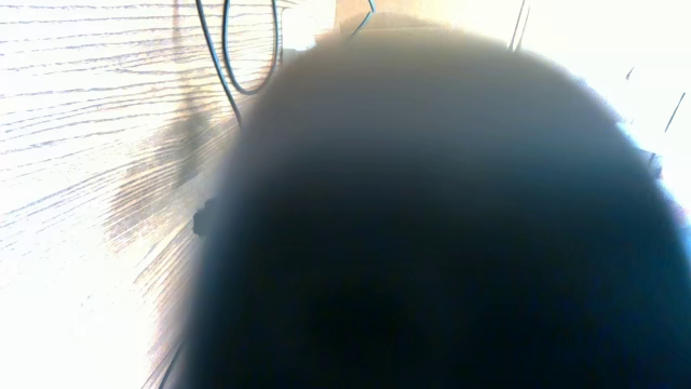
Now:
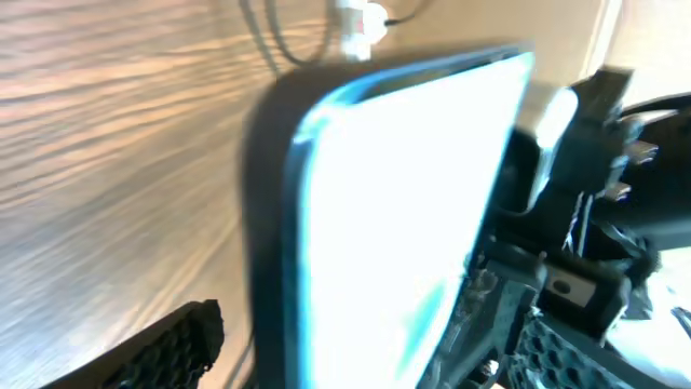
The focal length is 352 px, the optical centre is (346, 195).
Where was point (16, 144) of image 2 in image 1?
out of view
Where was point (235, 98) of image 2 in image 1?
[185, 118]
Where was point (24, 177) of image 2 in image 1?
out of view
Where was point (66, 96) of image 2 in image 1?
[29, 100]
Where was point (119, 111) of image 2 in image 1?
[77, 119]
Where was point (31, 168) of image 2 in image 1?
out of view
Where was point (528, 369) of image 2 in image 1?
moved
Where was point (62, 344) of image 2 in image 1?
out of view
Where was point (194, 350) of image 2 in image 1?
on the gripper
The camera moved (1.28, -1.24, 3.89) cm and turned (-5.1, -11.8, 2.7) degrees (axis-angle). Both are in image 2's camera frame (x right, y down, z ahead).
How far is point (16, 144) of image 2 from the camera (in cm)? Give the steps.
In image 1: out of view, so can't triangulate
Depth by eye ~ 17.7 cm
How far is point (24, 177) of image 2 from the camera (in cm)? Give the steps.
In image 1: out of view, so can't triangulate
Depth by eye ~ 18.2 cm
